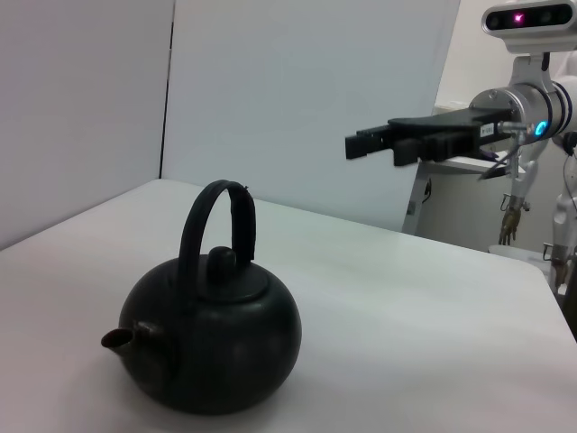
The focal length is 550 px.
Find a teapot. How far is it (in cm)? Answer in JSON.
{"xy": [205, 338], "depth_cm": 35.6}
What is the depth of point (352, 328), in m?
0.535
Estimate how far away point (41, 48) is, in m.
0.570
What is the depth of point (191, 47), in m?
0.833
